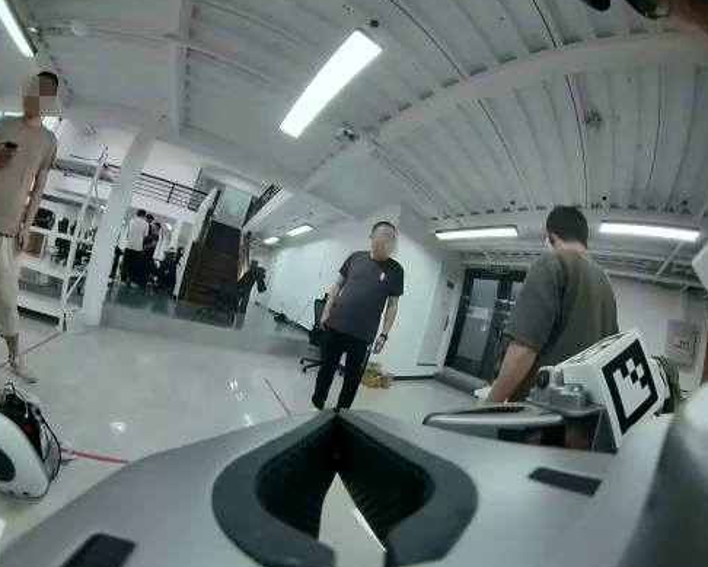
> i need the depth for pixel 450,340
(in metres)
It's 4.67 m away.
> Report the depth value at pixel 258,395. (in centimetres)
Pixel 258,395 sits about 176 cm away.
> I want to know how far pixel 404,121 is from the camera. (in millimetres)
Its depth is about 1773 mm.
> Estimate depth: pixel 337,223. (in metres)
Its depth is about 4.62 m.
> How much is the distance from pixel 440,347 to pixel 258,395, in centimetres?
They're about 386 cm apart.
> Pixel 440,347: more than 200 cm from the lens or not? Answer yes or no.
yes
